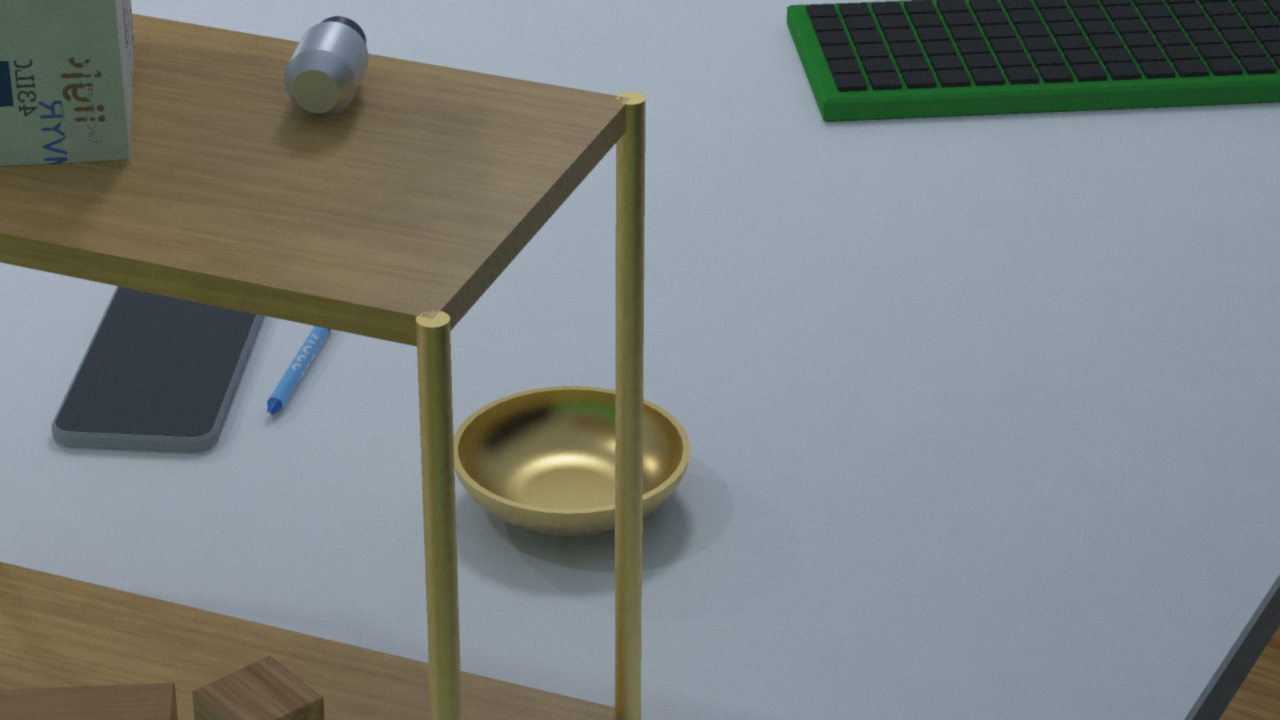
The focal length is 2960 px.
closer one (the pen @ (296, 370), pixel (224, 19)) ... the pen @ (296, 370)
the plug @ (327, 66) observed depth ... 0.97 metres
the phone @ (157, 375) depth (from camera) ... 1.35 metres
camera-to-bowl @ (562, 459) distance ... 1.30 metres
pixel (489, 298)-pixel (465, 700) closer to camera ... pixel (465, 700)
